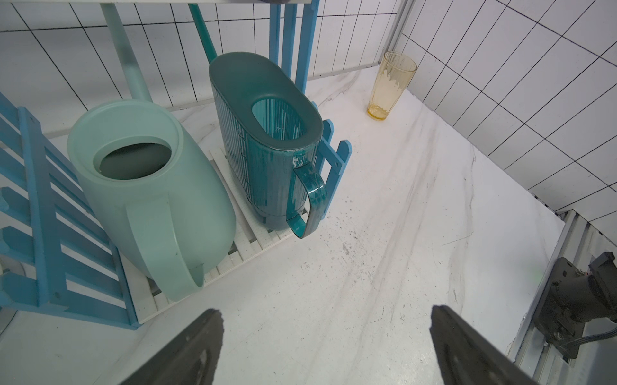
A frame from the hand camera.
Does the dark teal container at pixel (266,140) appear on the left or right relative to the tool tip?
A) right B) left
B) left
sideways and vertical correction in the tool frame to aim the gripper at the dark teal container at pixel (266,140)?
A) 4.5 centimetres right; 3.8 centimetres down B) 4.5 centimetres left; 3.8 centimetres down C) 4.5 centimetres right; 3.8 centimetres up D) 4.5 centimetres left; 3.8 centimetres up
D) 4.5 centimetres left; 3.8 centimetres up
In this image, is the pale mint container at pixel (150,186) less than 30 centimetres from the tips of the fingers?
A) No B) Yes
B) Yes
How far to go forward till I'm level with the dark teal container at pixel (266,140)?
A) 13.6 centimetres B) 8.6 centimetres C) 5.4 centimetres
A) 13.6 centimetres
